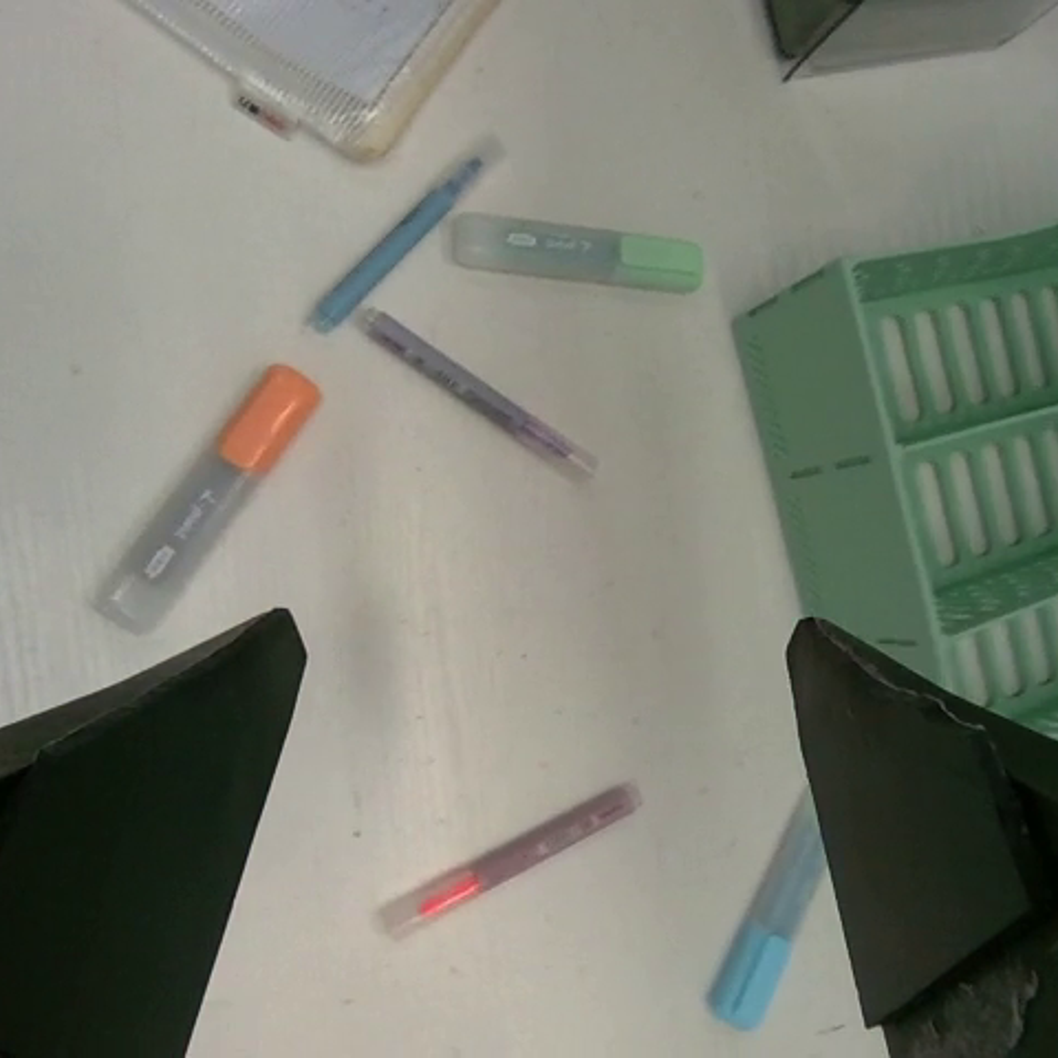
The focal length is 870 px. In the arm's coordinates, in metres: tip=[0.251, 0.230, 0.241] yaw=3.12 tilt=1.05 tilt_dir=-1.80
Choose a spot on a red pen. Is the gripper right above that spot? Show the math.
Red pen: pixel (510, 860)
Where the gripper would land: (385, 643)
Error right in the picture: about 0.055 m
Error up in the picture: about -0.092 m
Picture right, in the arm's axes = (cos(yaw), sin(yaw)) = (cos(3.12), sin(3.12)) = (-1.000, 0.022)
Picture up, in the arm's axes = (-sin(yaw), cos(yaw)) = (-0.022, -1.000)
Move = error right * picture right + error up * picture up = 0.055 * (-1.000, 0.022) + (-0.092) * (-0.022, -1.000) = (-0.053, 0.093) m
New position = tip + move = (0.251, 0.230) + (-0.053, 0.093) = (0.198, 0.323) m
Length of the move = sqrt((-0.053)^2 + 0.093^2) = 0.107 m
Lined up (within 0.02 m)? 0.107 >= 0.02, so no
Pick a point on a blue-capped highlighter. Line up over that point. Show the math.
Blue-capped highlighter: pixel (770, 946)
Where the gripper would land: (385, 643)
Error right in the picture: about 0.177 m
Error up in the picture: about -0.138 m
Picture right, in the arm's axes = (cos(yaw), sin(yaw)) = (cos(3.12), sin(3.12)) = (-1.000, 0.022)
Picture up, in the arm's axes = (-sin(yaw), cos(yaw)) = (-0.022, -1.000)
Move = error right * picture right + error up * picture up = 0.177 * (-1.000, 0.022) + (-0.138) * (-0.022, -1.000) = (-0.174, 0.142) m
New position = tip + move = (0.251, 0.230) + (-0.174, 0.142) = (0.077, 0.372) m
Length of the move = sqrt((-0.174)^2 + 0.142^2) = 0.225 m
Lined up to begin with (within 0.02 m)? 0.225 >= 0.02, so no
